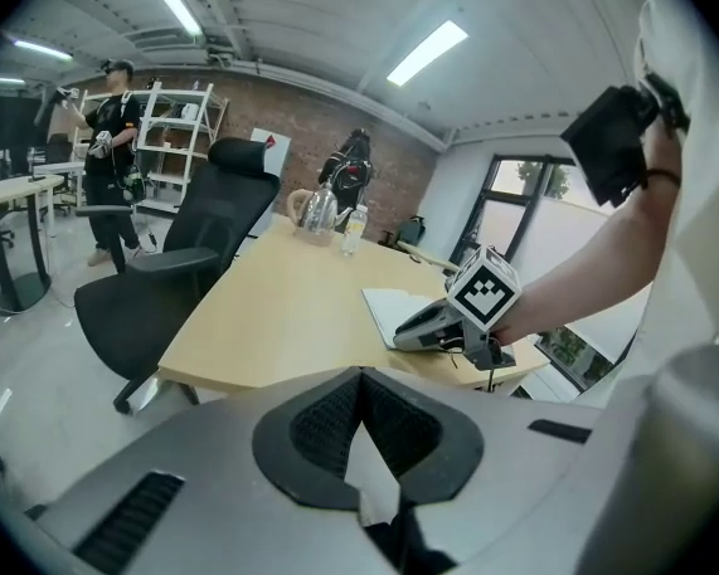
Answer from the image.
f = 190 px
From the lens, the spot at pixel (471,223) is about 268 centimetres away.
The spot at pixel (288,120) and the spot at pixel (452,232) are 321 centimetres apart.
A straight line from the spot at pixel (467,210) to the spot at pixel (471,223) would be 21 centimetres long.
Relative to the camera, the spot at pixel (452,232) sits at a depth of 277 centimetres.
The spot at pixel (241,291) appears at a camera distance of 31 centimetres.
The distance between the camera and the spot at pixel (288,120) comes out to 231 centimetres.
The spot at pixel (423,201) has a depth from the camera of 346 centimetres.
